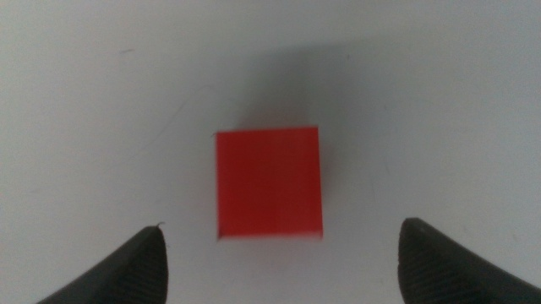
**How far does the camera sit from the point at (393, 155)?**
approximately 237 millimetres

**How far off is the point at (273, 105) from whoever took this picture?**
approximately 240 millimetres

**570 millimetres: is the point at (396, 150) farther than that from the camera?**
no

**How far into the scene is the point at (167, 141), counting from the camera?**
approximately 240 millimetres

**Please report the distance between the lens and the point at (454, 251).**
approximately 94 millimetres

